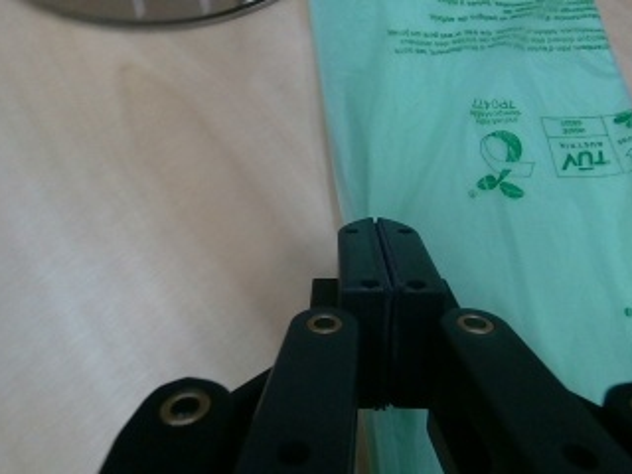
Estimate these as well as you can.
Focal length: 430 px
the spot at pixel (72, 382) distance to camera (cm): 10.2
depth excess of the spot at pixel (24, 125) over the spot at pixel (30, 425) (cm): 2.6
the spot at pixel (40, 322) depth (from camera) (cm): 10.6
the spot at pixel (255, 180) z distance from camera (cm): 12.1
